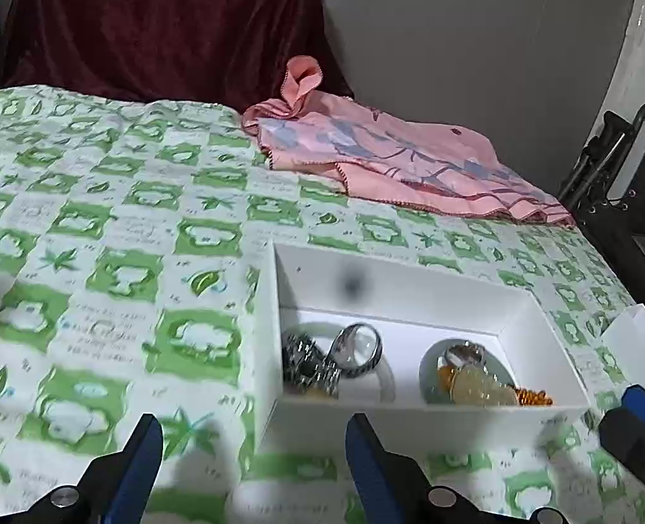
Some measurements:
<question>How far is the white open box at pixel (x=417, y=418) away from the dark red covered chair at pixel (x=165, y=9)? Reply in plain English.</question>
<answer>approx 0.543 meters</answer>
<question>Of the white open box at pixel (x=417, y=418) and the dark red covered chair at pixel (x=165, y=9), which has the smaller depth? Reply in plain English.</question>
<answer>Going with the white open box.</answer>
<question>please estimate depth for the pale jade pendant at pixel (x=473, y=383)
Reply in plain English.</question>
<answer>I'd say 0.193 meters.</answer>
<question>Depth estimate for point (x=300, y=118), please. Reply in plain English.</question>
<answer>About 0.501 meters from the camera.</answer>
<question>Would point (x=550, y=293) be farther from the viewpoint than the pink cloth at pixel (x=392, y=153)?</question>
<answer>No.</answer>
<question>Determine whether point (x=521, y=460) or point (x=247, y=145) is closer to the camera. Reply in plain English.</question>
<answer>point (x=521, y=460)</answer>
